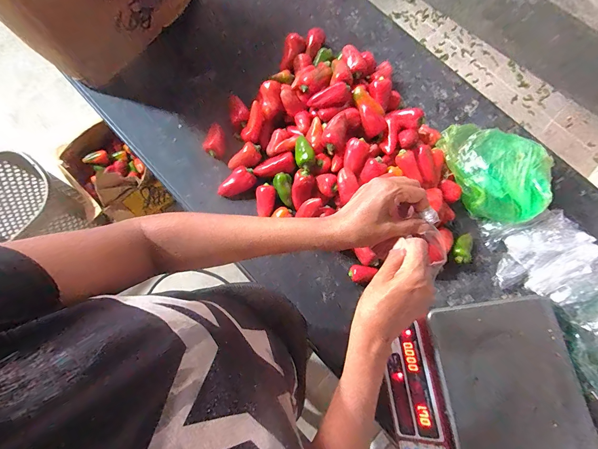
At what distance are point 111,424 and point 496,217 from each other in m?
0.756

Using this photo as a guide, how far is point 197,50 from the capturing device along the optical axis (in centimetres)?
85.0

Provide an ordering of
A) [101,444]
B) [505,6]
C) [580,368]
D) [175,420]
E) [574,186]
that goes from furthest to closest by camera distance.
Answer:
[505,6] > [574,186] > [580,368] > [175,420] > [101,444]

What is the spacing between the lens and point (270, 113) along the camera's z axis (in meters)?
0.702

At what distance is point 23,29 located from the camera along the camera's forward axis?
615 millimetres

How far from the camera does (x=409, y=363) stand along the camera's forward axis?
55.8cm

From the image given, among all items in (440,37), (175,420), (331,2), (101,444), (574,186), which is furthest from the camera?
(440,37)

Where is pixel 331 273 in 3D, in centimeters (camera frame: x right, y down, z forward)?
(7.0, 10.6, 65.7)

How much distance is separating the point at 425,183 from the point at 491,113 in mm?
296

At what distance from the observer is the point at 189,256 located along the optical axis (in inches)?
13.67

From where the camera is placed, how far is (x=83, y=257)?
273 millimetres

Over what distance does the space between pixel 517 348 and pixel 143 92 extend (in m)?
1.077

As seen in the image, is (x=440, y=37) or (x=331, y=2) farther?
(x=440, y=37)

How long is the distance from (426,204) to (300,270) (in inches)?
13.62

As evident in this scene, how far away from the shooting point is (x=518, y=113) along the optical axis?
5.127 ft

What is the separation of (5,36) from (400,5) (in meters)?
2.124

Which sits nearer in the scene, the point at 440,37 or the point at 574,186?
the point at 574,186

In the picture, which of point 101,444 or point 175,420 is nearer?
point 101,444

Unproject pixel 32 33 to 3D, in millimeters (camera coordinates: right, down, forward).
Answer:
(-552, -395, 623)

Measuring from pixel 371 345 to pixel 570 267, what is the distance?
531 mm

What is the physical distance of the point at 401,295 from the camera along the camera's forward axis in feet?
1.042

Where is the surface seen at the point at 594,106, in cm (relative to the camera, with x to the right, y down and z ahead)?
(150.6, -60.1, 153.6)

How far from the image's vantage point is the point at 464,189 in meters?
0.666
